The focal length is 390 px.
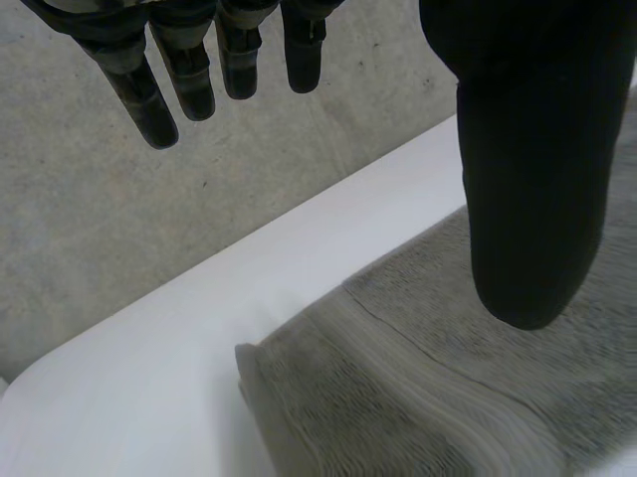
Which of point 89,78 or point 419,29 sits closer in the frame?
point 89,78

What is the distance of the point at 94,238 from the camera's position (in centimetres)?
52.5

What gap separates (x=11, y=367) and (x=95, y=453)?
29.3cm

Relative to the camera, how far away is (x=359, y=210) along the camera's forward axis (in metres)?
0.529

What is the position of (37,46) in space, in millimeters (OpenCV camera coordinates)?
(-330, -230, 454)

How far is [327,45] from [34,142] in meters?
0.420

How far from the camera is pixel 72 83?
475mm

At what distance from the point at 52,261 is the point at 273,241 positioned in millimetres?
292

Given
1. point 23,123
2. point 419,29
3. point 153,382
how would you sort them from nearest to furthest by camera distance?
point 153,382 < point 23,123 < point 419,29

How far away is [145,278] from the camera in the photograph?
0.564 meters

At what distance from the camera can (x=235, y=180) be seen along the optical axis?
0.583 meters

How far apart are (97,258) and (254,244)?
0.214m

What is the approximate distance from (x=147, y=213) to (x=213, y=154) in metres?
0.124

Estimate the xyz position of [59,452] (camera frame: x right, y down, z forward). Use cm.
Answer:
(-23.1, 18.8, 34.4)

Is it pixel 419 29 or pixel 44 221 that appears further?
pixel 419 29

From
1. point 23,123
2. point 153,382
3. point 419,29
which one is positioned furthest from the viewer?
point 419,29

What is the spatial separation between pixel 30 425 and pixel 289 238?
0.353 meters

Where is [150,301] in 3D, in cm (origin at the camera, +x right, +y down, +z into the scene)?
(-23.6, 8.4, 54.4)

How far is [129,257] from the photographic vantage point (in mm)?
549

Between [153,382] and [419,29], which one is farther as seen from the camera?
[419,29]

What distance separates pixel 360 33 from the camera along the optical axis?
609mm

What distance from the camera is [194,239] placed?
58.0 centimetres

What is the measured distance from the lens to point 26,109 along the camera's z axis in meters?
0.463
